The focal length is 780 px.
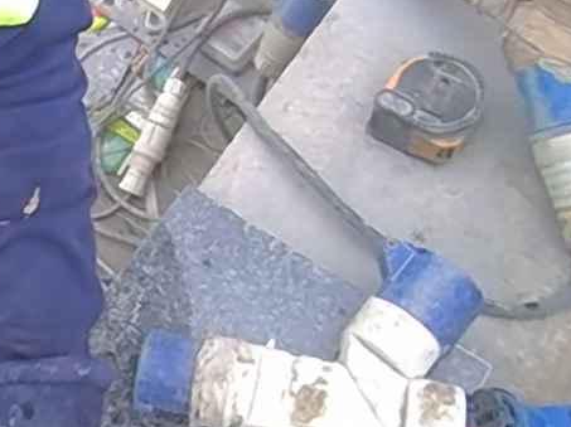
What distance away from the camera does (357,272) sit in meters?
0.52

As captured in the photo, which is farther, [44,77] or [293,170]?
[293,170]

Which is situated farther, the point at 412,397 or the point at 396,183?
the point at 396,183

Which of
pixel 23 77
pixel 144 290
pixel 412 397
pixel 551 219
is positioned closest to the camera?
pixel 23 77

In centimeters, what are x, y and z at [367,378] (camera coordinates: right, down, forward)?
(4.3, 8.8, 43.0)

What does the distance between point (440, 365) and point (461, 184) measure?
0.14 meters

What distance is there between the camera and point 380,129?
554 millimetres

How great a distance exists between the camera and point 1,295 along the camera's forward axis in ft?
1.08

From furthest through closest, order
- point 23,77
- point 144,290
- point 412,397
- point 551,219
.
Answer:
point 551,219, point 144,290, point 412,397, point 23,77

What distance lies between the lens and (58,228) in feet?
1.14

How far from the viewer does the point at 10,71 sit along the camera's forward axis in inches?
13.12

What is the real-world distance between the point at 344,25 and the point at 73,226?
1.082 feet

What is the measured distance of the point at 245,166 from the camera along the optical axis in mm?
560

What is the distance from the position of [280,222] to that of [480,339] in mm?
150

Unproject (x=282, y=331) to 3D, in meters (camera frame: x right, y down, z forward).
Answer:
(-0.002, 0.072, 0.478)

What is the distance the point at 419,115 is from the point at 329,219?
9.3cm

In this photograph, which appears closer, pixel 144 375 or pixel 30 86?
pixel 30 86

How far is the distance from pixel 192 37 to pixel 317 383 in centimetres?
101.5

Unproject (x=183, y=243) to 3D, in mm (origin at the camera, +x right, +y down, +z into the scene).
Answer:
(-66, 19, 500)

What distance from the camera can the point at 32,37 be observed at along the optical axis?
330 mm

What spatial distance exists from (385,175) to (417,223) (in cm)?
4.2

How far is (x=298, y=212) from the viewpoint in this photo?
548mm

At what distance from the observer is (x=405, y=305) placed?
0.43 m
